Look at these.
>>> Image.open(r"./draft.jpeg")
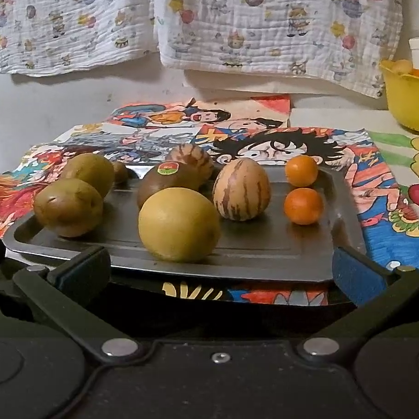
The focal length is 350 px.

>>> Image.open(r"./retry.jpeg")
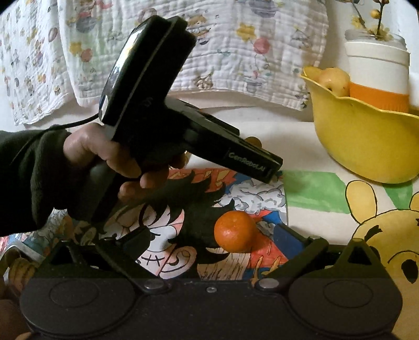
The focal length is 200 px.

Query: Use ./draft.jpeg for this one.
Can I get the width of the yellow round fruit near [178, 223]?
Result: The yellow round fruit near [178, 223] has a width of 5.9 centimetres.
